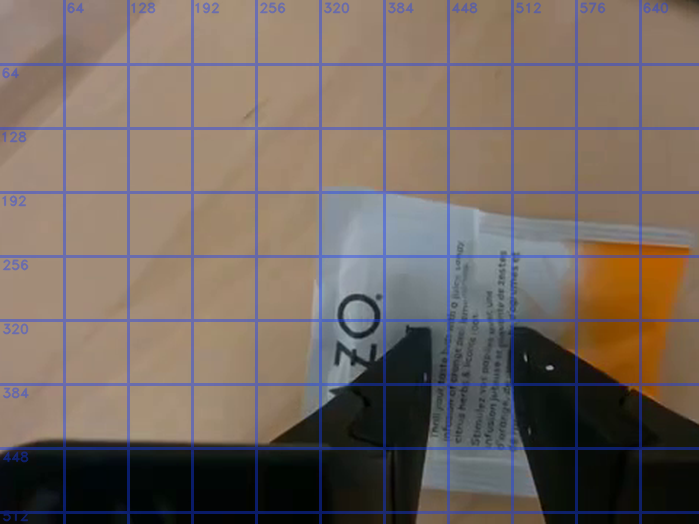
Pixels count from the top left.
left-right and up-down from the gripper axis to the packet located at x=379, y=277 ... 2 cm to the left, then 2 cm up
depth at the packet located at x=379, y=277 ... 11 cm
